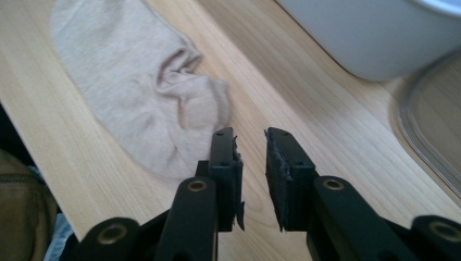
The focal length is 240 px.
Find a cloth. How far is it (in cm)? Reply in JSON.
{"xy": [159, 106], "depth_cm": 17.6}
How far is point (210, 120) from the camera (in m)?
0.170
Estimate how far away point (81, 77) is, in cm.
18.7
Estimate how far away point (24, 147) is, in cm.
26.5
